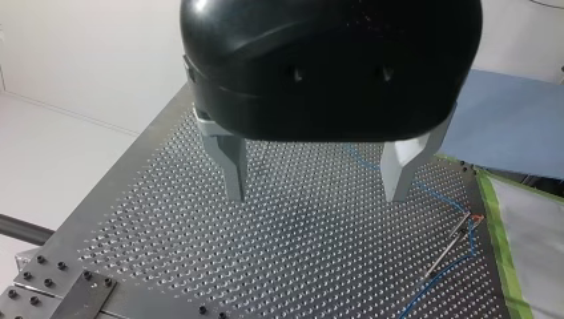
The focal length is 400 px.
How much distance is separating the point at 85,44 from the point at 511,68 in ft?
5.45

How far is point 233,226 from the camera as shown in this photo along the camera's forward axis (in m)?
0.73

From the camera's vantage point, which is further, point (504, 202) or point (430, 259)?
point (504, 202)

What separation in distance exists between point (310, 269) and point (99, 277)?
1.093 feet

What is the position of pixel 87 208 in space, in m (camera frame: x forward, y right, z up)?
(0.674, -0.331, -0.060)

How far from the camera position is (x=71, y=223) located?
643 millimetres

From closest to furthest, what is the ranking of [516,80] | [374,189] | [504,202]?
[374,189] → [504,202] → [516,80]

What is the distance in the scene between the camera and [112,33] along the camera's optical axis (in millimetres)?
1558

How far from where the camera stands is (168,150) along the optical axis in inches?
32.97

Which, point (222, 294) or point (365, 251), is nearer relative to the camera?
point (222, 294)

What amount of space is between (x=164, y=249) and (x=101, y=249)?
92mm

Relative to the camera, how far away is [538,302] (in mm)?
791

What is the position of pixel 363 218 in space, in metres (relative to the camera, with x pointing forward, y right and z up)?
(0.840, 0.161, -0.097)

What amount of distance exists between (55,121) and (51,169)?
12.72 inches

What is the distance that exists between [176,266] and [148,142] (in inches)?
12.35

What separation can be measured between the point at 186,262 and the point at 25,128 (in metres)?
1.50

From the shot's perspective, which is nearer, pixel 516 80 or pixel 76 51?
pixel 516 80

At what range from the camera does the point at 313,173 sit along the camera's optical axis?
0.91m

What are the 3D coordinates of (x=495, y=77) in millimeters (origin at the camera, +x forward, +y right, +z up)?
(1418, 730, 330)

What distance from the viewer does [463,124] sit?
1243mm

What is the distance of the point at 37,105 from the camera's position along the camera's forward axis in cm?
187.1

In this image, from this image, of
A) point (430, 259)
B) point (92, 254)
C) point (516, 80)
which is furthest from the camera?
point (516, 80)

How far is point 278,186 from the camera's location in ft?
2.77
